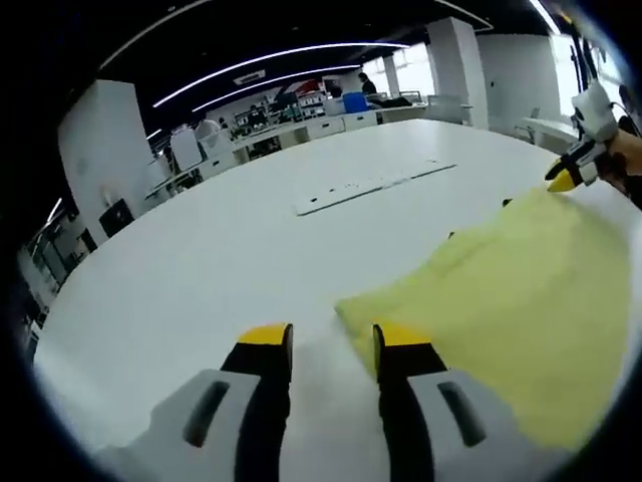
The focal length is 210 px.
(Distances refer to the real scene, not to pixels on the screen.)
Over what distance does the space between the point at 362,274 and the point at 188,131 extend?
228.4cm

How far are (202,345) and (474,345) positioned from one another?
21.1 centimetres

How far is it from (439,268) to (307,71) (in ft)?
21.721

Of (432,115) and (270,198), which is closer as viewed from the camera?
(270,198)

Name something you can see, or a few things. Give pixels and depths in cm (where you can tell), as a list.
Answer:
- white table (222, 261): 24.1 cm
- flat white strip (372, 185): 30.9 cm
- pale yellow garment (523, 300)

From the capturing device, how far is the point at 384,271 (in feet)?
0.566

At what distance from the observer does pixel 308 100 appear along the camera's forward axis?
4838 mm

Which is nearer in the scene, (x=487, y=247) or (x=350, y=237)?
(x=487, y=247)

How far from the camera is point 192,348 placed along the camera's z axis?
0.144m

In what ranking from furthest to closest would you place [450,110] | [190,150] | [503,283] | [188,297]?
[450,110] → [190,150] → [188,297] → [503,283]

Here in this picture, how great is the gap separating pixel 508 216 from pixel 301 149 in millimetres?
658

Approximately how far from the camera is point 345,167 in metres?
0.404

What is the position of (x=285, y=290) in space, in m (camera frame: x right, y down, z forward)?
(-0.040, 0.046, 0.181)

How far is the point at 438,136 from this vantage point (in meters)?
0.507

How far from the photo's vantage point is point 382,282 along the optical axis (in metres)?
0.164

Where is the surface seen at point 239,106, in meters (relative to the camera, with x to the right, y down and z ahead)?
(-2.576, -3.704, 4.763)

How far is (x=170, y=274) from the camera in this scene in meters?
0.250

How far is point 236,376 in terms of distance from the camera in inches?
2.34
